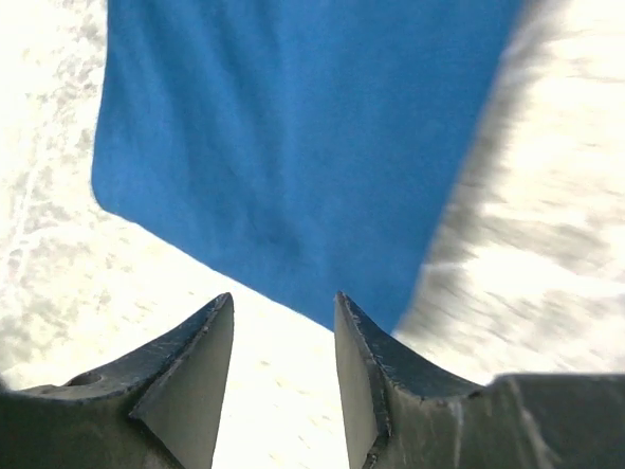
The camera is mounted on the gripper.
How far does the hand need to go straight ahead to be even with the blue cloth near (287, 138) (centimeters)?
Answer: 11.8
